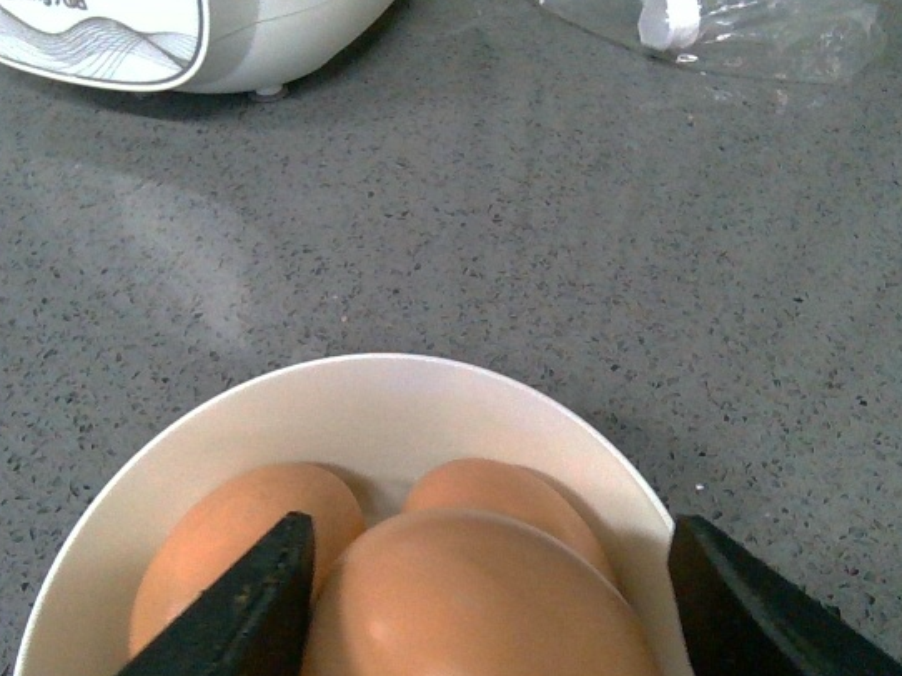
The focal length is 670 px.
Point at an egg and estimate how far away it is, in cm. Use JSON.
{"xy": [473, 651], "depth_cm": 8.3}
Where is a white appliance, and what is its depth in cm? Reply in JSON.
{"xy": [122, 34], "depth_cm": 25.1}
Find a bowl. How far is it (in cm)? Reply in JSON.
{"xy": [381, 418], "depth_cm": 15.0}
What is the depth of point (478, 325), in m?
0.219
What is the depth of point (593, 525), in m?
0.134
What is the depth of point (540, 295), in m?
0.228
